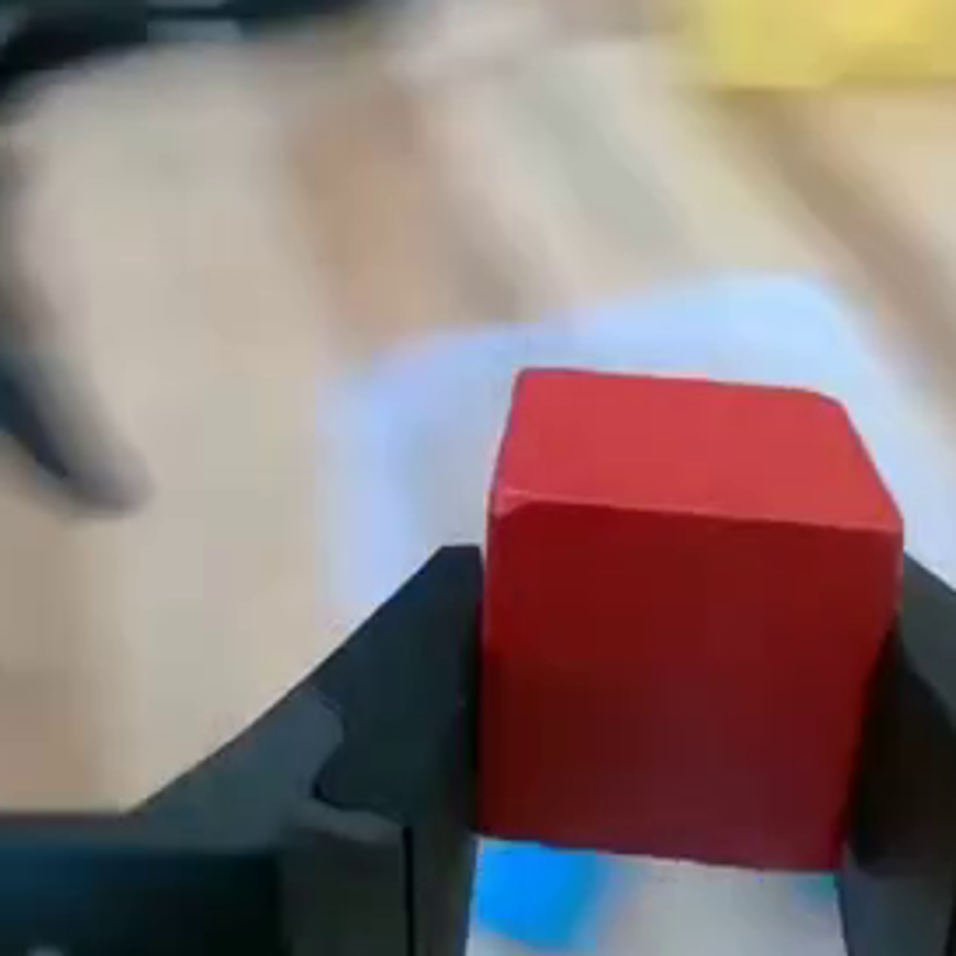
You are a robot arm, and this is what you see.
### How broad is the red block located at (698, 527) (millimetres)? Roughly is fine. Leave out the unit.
28

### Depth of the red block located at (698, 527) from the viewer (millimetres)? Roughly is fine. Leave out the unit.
78

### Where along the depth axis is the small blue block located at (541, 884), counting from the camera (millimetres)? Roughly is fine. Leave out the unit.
251

